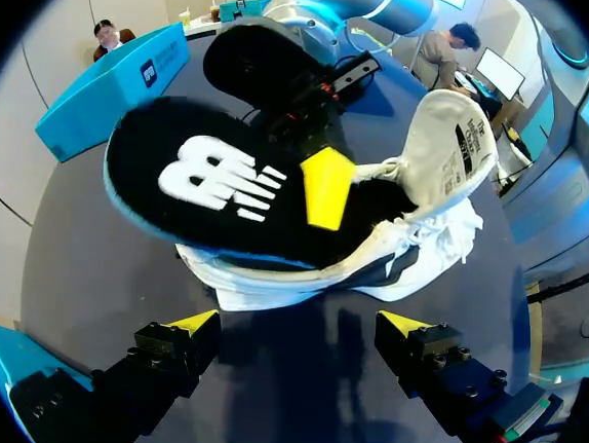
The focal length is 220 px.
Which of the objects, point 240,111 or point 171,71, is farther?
point 171,71

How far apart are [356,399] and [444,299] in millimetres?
143

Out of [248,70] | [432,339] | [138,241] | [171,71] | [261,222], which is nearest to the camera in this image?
[432,339]

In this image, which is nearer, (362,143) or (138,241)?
(138,241)

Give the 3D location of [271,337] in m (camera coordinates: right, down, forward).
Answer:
(-0.021, 0.102, 0.172)

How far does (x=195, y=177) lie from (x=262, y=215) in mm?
32

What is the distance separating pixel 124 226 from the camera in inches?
8.41

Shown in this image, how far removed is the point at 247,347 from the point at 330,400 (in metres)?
0.09

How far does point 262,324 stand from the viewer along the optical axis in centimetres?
17.7

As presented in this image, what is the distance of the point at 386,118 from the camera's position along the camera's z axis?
1.055ft

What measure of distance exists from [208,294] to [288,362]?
9.7 centimetres

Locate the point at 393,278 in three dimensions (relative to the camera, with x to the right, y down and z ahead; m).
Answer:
(0.078, 0.044, 0.155)

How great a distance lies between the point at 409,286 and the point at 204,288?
191mm

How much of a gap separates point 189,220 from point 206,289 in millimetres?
143

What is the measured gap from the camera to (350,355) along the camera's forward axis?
0.17 m

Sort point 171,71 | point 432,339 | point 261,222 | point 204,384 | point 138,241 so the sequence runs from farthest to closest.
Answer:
point 171,71, point 138,241, point 204,384, point 261,222, point 432,339

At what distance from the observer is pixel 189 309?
0.584 feet

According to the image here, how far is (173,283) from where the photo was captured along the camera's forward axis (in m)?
0.19

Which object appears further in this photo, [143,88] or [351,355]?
[143,88]

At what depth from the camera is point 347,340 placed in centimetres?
17.2

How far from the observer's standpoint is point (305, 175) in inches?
4.41

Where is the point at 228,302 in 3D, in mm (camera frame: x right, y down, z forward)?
(-55, 67, 166)

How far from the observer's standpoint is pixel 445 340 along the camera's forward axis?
59 mm
